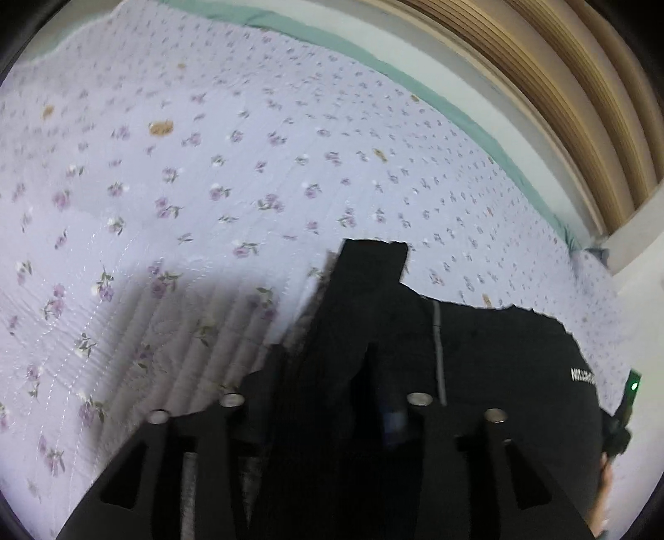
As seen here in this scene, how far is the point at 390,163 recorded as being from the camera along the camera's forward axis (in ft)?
0.807

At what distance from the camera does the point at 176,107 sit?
153 millimetres

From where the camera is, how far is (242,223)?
146 mm

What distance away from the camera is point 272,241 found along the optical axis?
0.150 meters

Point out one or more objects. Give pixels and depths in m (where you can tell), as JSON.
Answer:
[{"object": "ribbed wooden headboard", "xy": [560, 83]}, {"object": "lilac quilted bedspread", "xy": [248, 165], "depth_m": 0.164}, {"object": "black garment", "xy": [506, 357]}]

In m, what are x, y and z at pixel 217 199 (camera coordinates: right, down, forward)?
(-0.069, -0.053, 0.144)

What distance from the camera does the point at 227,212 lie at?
145 millimetres

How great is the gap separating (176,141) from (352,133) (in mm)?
178

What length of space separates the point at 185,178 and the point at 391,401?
16.9cm

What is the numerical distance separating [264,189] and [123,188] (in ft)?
0.322

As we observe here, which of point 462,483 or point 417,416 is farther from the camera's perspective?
point 417,416

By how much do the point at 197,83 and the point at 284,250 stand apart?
8.24 inches

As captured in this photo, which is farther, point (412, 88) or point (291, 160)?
point (412, 88)

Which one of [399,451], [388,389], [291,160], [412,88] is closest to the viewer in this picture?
[399,451]

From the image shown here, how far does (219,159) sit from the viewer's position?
15.5 cm

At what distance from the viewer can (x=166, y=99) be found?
150 mm

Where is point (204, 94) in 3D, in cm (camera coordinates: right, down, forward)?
(-11.7, -17.9, 17.1)

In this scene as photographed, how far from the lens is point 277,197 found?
0.165 m
